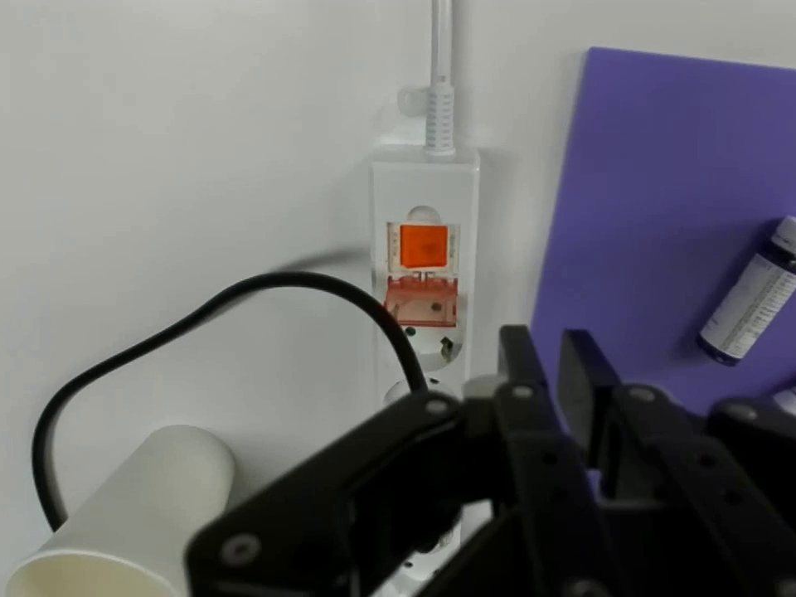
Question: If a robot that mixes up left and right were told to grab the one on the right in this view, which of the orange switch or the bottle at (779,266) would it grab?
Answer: the orange switch

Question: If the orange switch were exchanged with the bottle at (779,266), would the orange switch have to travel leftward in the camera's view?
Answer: no

